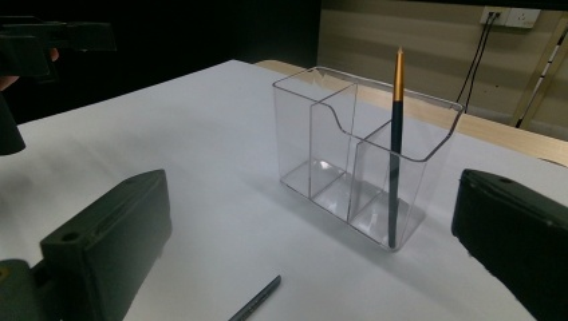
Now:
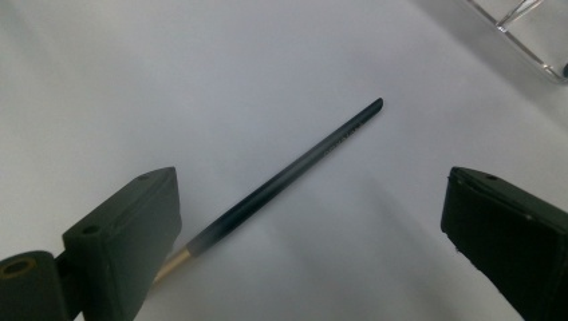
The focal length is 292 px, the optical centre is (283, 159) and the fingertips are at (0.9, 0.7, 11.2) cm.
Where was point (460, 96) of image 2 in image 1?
[333, 268]
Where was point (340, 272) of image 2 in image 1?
out of view
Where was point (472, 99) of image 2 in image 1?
[341, 269]
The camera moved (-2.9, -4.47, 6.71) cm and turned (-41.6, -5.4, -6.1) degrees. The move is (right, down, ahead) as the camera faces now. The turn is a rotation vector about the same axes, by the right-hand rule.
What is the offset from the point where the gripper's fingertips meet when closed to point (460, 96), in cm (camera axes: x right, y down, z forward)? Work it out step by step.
Match in image 1: (333, 268)
Lens distortion: small
Without the rotation = (333, 268) rotated by (41.6, 5.4, 6.1) degrees = (363, 53)
Parallax in x = 363 - 460 = -97 px
Pixels from centre = 363 - 283 = 80 px
Depth = (focal length * move right - pixels from centre * move ahead) / parallax = (292 * (-2.9) - 80 * 6.71) / (-97) = (-846.8 - 536.8) / (-97) = -1383.6 / (-97) = 14.3 cm
Right of the camera = (x - centre x) * depth / focal length = (460 - 283) * 14.3 / 292 = 8.7 cm
Down from the camera = (y - centre y) * depth / focal length = (96 - 159) * 14.3 / 292 = -3.1 cm
Offset = (right, down, depth) - fingertips = (8.7, -3.1, 14.3) - (0.9, 0.7, 11.2) = (7.8, -3.8, 3.1) cm
Between the fingers? no
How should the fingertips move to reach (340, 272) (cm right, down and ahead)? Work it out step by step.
Match in image 1: out of view, so can't triangulate
Depth by eye ≈ 12.6 cm
Right of the camera = (x - centre x) * depth / focal length = (340 - 283) * 12.6 / 292 = 2.5 cm
Down from the camera = (y - centre y) * depth / focal length = (272 - 159) * 12.6 / 292 = 4.9 cm
Offset = (right, down, depth) - fingertips = (2.5, 4.9, 12.6) - (0.9, 0.7, 11.2) = (1.6, 4.2, 1.4) cm
Between the fingers? no
